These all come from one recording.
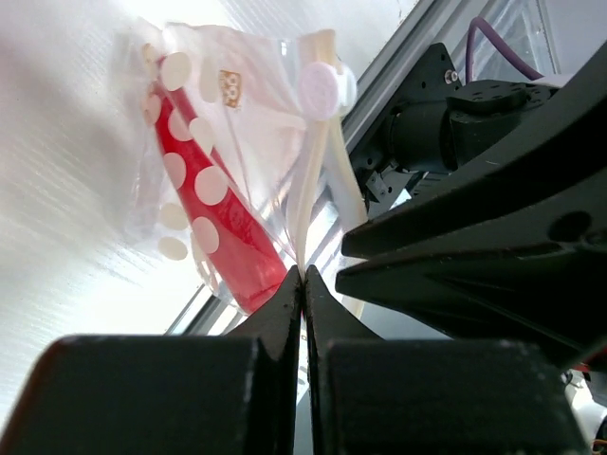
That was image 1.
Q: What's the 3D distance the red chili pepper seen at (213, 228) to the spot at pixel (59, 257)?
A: ~11.2 cm
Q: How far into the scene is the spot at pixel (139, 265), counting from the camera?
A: ~24.2 cm
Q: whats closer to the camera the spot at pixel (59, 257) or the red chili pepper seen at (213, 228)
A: The red chili pepper seen at (213, 228)
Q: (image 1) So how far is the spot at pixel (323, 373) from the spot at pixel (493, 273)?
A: ~8.5 cm
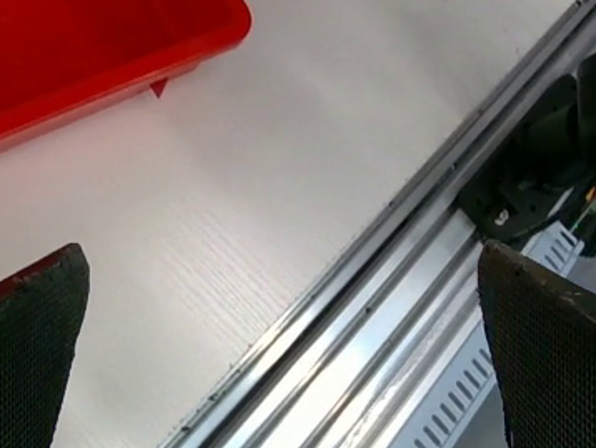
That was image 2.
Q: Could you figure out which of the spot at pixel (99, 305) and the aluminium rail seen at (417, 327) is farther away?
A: The aluminium rail seen at (417, 327)
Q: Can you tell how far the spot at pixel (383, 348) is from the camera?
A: ~47.7 cm
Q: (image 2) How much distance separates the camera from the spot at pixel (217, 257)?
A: ~44.5 cm
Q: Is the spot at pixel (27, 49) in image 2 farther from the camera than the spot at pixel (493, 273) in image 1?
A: Yep
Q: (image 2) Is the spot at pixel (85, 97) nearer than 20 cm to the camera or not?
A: Nope
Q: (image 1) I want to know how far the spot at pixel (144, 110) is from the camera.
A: ~22.2 cm
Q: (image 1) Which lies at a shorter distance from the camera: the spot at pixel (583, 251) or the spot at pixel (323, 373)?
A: The spot at pixel (323, 373)
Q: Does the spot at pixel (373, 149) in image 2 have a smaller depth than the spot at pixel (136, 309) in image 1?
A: Nope
